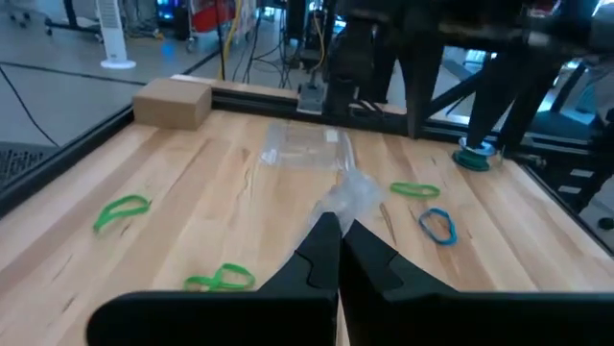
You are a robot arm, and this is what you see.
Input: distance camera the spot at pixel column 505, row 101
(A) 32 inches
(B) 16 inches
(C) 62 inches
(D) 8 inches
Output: D
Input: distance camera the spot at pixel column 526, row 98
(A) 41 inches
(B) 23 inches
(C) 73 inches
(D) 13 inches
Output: B
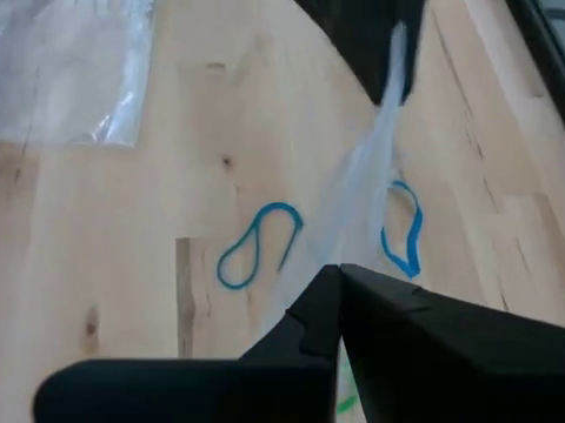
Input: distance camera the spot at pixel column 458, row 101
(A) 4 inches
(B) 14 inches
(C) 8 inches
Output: B
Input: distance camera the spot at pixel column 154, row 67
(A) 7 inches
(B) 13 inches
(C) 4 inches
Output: B
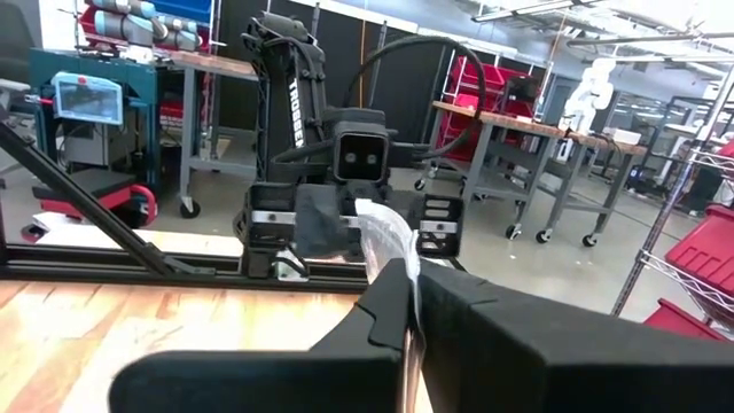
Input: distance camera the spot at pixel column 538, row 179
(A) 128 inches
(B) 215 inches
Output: A
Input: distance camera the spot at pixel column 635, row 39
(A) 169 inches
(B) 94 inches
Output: A
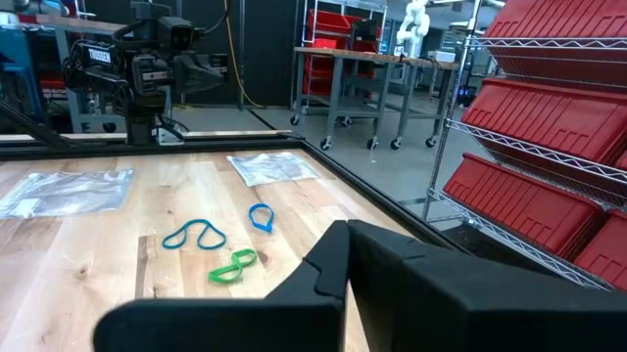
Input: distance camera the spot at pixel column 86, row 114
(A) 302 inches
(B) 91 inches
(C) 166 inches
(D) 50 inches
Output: B
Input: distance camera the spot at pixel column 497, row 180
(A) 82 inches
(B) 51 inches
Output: B
